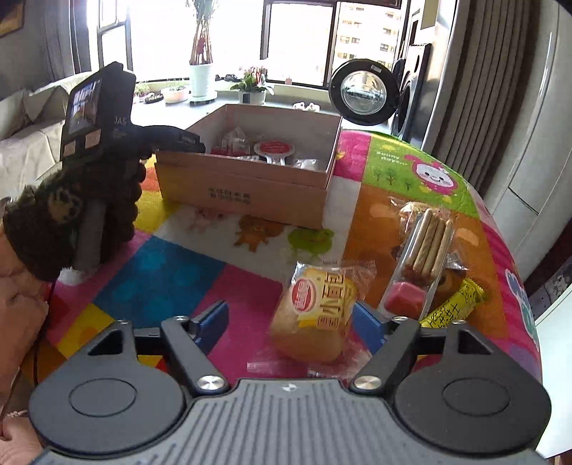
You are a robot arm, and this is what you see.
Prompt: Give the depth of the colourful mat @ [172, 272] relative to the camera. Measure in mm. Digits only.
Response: 224

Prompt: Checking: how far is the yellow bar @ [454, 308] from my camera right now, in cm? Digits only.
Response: 19

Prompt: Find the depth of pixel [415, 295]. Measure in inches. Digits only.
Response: 8

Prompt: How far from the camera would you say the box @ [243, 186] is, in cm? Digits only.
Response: 26

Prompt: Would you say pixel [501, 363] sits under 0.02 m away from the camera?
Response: no

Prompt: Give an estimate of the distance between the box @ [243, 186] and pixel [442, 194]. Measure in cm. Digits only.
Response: 30

